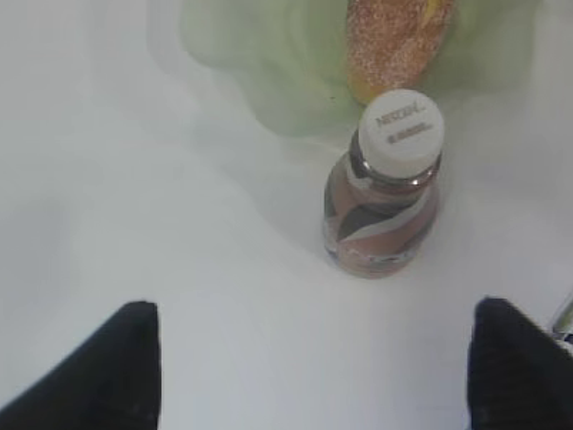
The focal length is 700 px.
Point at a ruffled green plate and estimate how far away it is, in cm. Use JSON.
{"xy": [232, 17], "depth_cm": 43.7}
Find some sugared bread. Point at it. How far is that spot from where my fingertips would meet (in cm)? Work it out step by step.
Where the fingertips would meet: pixel (316, 350), depth ~ 12.0 cm
Sugared bread: pixel (395, 9), depth ~ 39.6 cm
Ahead = object depth - fingertip depth = 39.6 - 12.0 = 27.6 cm
Right of the fingertips ~ 5.0 cm
Down from the fingertips ~ -12.0 cm
Total distance = sqrt(ahead**2 + right**2 + down**2) = sqrt(27.6**2 + 5.0**2 + (-12.0)**2) = 30.5 cm
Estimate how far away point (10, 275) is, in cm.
40.7
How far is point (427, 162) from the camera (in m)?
0.27
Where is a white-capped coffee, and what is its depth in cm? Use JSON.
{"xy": [386, 196], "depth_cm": 28.9}
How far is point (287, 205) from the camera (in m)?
0.42
